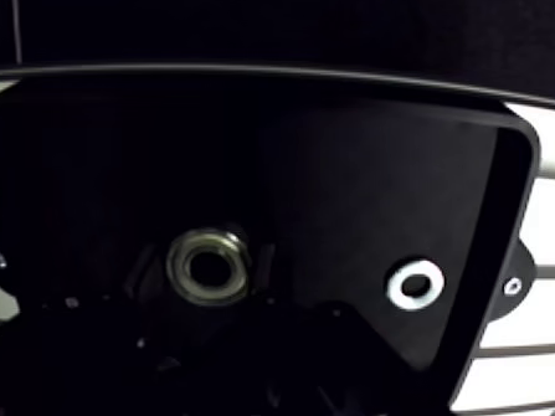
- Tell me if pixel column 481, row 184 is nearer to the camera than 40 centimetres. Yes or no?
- Yes.
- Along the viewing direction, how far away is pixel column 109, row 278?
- The camera is 18.9 centimetres from pixel column 109, row 278.
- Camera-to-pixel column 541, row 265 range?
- Looks like 19.1 centimetres.
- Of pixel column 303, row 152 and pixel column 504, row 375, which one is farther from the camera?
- The more distant is pixel column 504, row 375.
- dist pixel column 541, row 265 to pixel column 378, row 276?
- Straight line: 8.0 centimetres.
